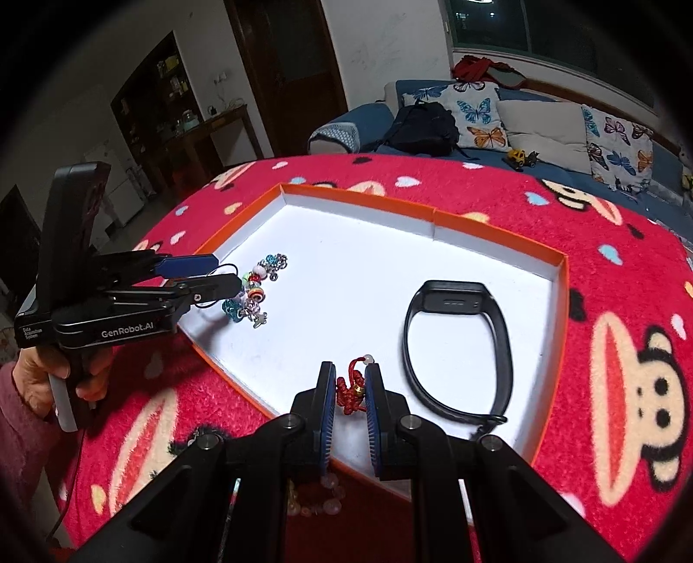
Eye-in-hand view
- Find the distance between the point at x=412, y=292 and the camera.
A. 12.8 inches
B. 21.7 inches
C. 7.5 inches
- C
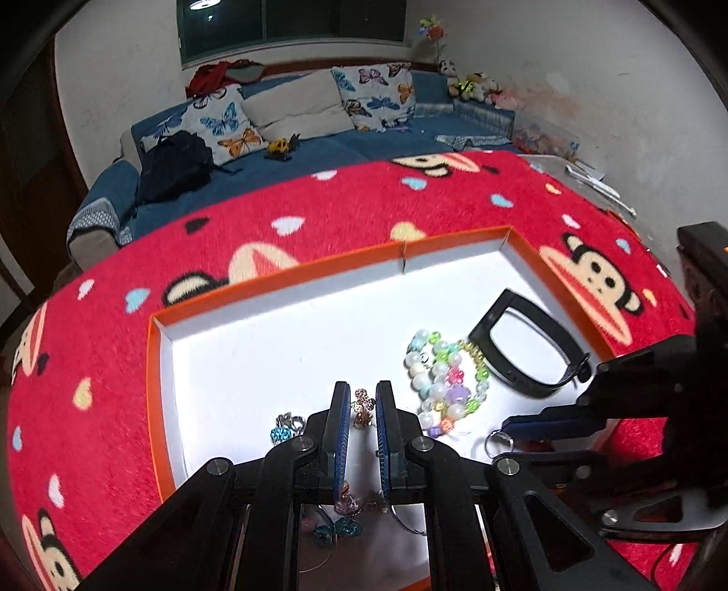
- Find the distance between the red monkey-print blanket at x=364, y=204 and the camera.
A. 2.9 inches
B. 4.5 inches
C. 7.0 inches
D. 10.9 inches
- D
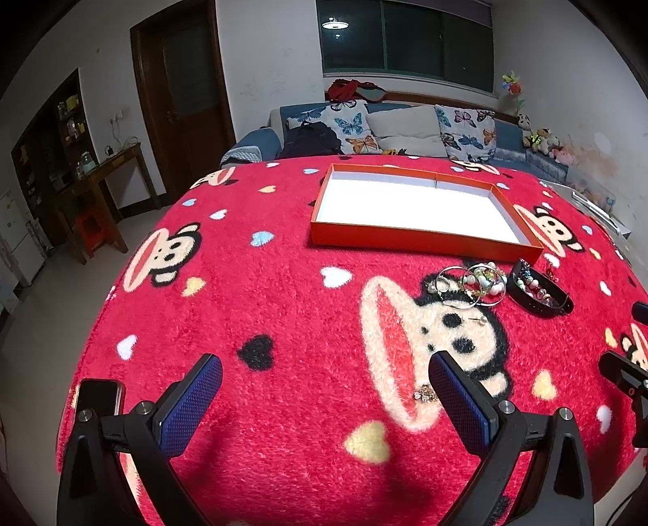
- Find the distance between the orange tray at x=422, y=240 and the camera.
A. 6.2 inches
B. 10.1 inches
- B
